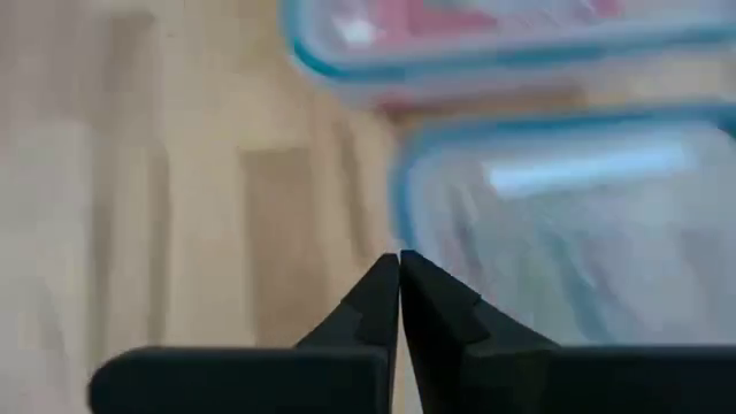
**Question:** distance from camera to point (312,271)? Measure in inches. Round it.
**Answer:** roughly 8 in

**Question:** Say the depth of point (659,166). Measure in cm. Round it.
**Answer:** roughly 24 cm

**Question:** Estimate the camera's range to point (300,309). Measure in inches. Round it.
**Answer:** roughly 8 in

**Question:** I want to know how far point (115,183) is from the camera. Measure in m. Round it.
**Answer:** roughly 0.22 m

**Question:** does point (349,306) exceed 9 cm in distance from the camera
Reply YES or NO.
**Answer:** NO

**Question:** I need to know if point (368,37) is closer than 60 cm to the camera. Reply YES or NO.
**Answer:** YES

